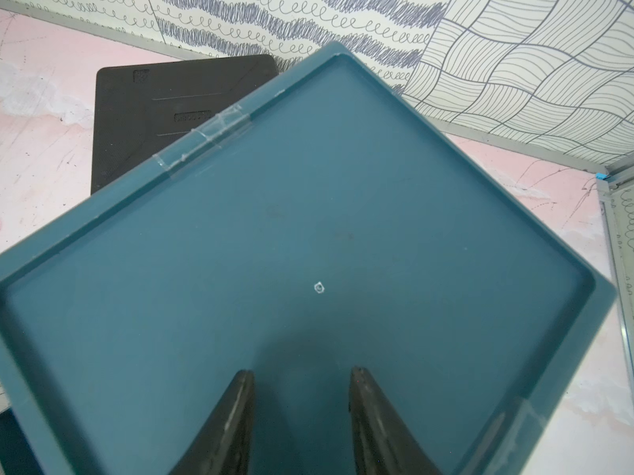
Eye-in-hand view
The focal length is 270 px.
The real-world distance between point (124,141) and point (433,61) is approximately 41.4 centimeters.
Comparing point (124,141) and point (6,355), the smaller distance from the camera belongs to point (6,355).
The camera depth at point (292,116) is 13.7 centimeters.
The segment joining point (41,266) and point (467,418) has a length of 17.0 centimeters.
The vector from point (6,355) to point (550,138) has a length of 64.5 centimeters.
